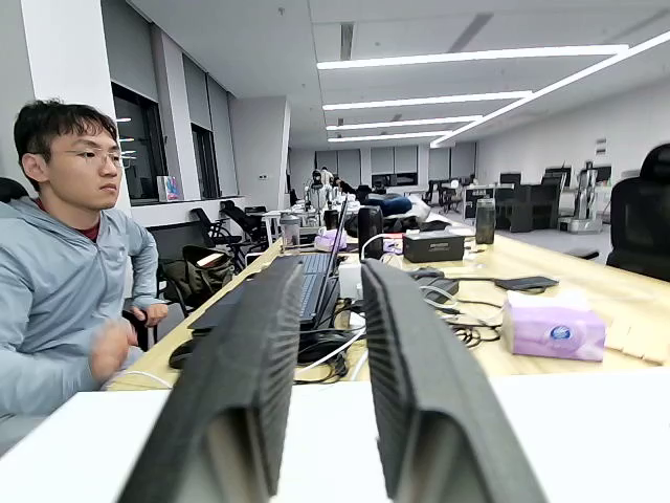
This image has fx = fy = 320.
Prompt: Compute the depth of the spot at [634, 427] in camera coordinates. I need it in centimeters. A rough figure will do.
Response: 34 centimeters

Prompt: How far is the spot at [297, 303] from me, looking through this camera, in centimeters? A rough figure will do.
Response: 8 centimeters

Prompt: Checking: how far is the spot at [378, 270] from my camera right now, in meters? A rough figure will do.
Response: 0.09 meters

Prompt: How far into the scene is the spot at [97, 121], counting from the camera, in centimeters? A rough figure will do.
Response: 70 centimeters

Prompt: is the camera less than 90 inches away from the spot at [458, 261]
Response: yep

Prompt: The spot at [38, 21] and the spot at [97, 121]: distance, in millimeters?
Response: 807 millimeters

